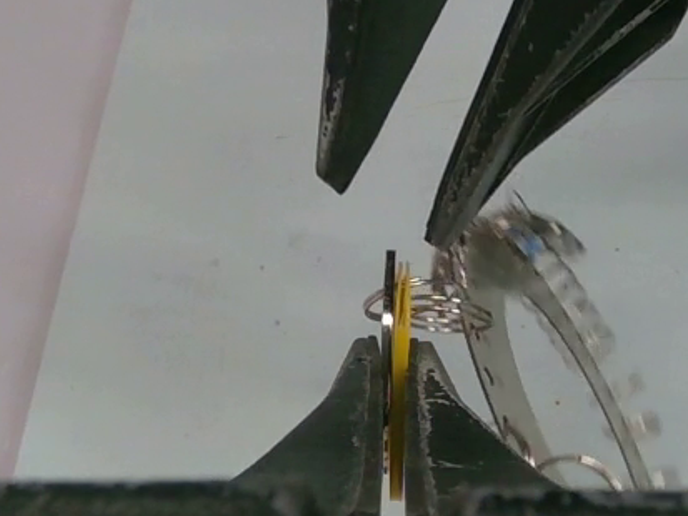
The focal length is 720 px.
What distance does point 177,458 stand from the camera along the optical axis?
574mm

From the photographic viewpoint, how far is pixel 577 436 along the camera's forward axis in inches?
15.75

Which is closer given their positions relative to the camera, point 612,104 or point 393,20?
point 393,20

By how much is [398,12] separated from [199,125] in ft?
1.655

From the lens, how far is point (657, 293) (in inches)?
15.33

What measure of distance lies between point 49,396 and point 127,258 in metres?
0.151

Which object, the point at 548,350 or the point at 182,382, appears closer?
the point at 548,350

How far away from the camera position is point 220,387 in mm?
563

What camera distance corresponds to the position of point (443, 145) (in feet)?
1.607

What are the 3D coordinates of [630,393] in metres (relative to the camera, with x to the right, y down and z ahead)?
(0.161, 0.076, 0.388)

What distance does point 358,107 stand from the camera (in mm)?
159

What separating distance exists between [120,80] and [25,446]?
354mm

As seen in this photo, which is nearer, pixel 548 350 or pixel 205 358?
pixel 548 350

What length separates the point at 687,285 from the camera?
1.251 ft

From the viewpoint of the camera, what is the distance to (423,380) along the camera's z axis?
0.377 feet

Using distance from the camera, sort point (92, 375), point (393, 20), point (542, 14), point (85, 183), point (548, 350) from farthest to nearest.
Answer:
1. point (85, 183)
2. point (92, 375)
3. point (548, 350)
4. point (393, 20)
5. point (542, 14)

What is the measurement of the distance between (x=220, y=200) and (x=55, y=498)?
57.5cm

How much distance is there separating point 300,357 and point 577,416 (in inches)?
8.12

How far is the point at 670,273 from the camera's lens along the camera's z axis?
38.7 cm

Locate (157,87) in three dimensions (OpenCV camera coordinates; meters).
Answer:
(-0.170, -0.157, 0.677)

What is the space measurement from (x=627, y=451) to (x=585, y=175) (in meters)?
0.164

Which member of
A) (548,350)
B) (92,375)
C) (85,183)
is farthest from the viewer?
(85,183)

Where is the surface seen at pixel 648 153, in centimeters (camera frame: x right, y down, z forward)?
(17.9, -6.1, 40.7)
